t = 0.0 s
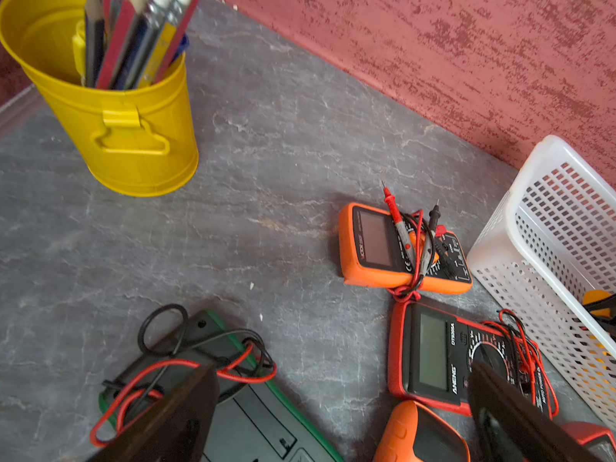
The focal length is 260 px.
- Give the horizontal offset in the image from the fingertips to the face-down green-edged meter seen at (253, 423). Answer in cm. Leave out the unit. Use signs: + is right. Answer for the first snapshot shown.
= -6.1
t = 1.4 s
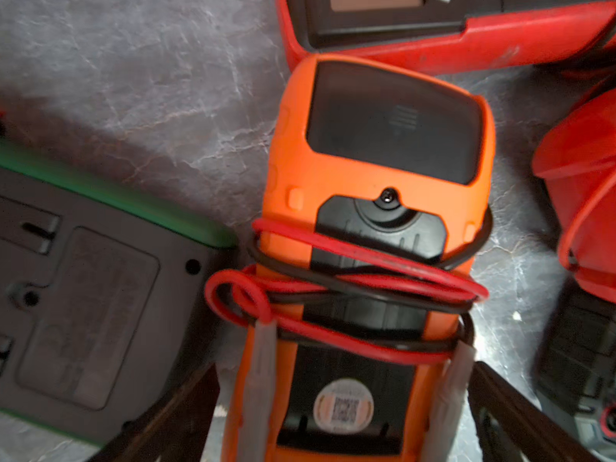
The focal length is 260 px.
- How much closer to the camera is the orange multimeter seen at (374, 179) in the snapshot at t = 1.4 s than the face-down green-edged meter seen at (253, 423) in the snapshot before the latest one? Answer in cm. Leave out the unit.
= 10.4
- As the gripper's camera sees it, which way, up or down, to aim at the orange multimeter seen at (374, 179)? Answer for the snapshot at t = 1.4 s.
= up
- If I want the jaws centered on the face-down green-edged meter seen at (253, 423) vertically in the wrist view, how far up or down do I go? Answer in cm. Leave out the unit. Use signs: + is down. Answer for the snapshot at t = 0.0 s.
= +10.8
